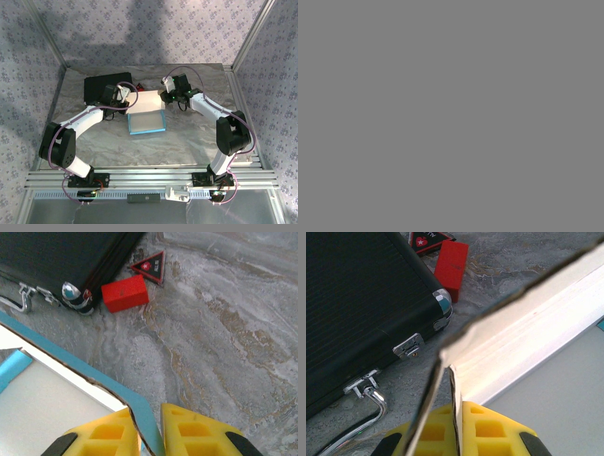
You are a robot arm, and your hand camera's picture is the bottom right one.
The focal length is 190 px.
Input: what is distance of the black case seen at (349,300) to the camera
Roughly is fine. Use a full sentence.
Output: The camera is separated from the black case seen at (349,300) by 15 cm.
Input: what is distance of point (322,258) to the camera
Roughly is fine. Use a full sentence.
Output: The camera is separated from point (322,258) by 16 cm.
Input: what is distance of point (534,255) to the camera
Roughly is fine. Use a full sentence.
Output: The camera is separated from point (534,255) by 24 cm.
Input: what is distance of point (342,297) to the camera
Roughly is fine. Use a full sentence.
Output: The camera is separated from point (342,297) by 15 cm.
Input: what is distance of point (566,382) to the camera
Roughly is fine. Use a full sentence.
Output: The camera is separated from point (566,382) by 20 cm.
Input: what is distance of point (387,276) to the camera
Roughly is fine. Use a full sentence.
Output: The camera is separated from point (387,276) by 15 cm.
